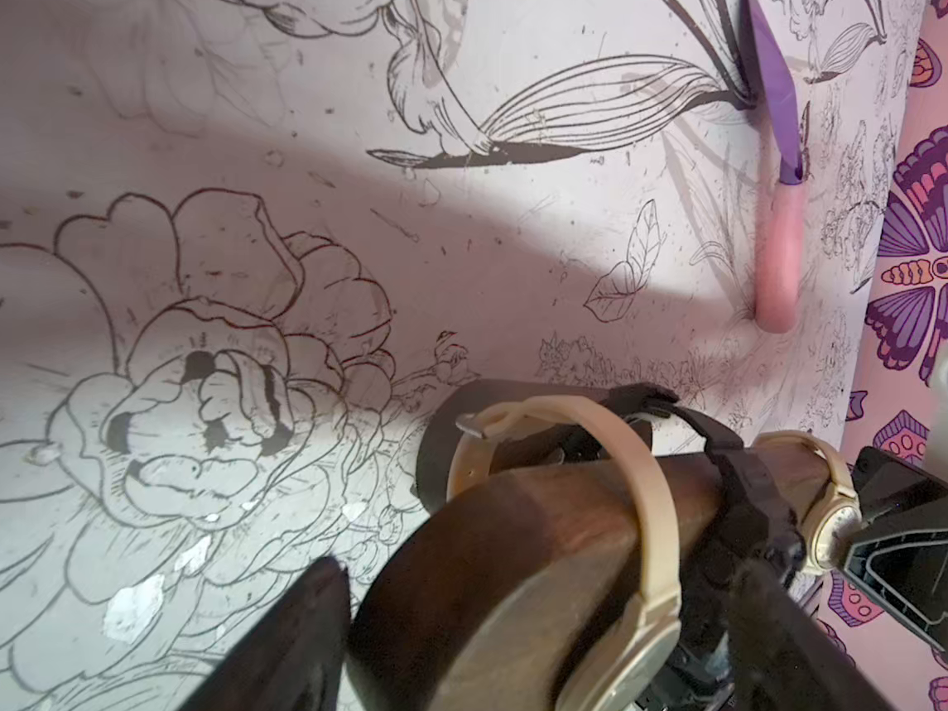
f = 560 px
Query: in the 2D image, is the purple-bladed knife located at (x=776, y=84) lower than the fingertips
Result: no
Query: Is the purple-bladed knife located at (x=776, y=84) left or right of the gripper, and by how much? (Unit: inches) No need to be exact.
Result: 5 in right
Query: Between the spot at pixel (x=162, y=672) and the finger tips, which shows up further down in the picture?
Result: the spot at pixel (x=162, y=672)
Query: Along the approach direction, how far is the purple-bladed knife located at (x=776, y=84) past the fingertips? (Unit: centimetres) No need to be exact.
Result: roughly 26 cm
